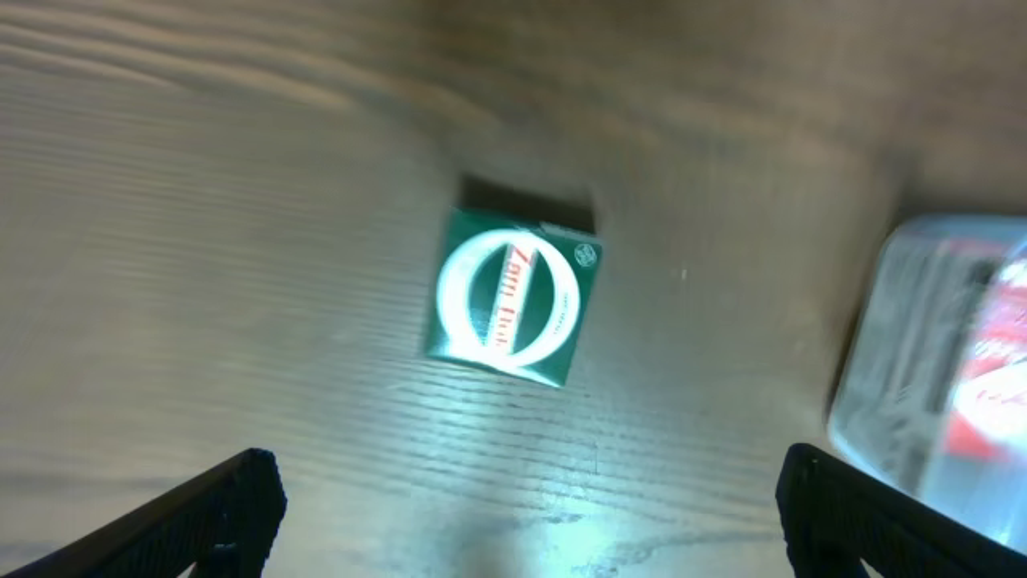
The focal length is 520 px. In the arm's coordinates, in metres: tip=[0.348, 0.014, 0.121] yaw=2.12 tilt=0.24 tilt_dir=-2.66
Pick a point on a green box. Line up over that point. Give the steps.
Green box: pixel (519, 267)
Going straight down, the gripper lands at: (510, 309)
Gap right in the image ≈ 0.004 m
Gap up in the image ≈ 0.018 m
Image right, in the arm's axes = (cos(yaw), sin(yaw)) = (cos(2.12), sin(2.12)) = (-0.522, 0.853)
Image up, in the arm's axes = (-sin(yaw), cos(yaw)) = (-0.853, -0.522)
Move = gap right · image right + gap up · image up = 0.004 · (-0.522, 0.853) + 0.018 · (-0.853, -0.522) = (-0.017, -0.006) m
Goal = tip + move = (0.348, 0.014) + (-0.017, -0.006) = (0.331, 0.008) m
Distance to move = √((-0.017)² + (-0.006)²) = 0.018 m
Lined up before the move (within 0.02 m)? 0.018 < 0.02, so yes
